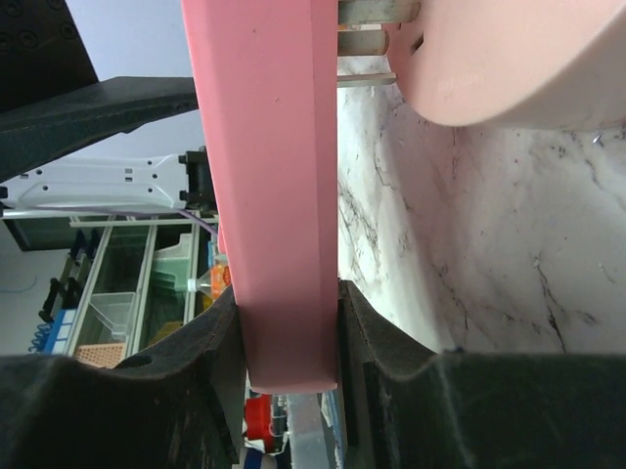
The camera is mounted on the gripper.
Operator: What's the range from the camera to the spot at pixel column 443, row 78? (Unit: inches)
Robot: 3.0 inches
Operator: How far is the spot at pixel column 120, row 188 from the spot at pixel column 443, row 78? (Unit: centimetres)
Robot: 46.2 centimetres
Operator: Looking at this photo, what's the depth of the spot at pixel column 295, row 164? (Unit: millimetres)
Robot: 87 millimetres
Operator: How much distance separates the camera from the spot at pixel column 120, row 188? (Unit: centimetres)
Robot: 45.8 centimetres
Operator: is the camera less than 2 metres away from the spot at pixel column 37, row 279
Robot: nope
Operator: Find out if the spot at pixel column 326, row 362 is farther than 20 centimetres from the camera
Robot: nope
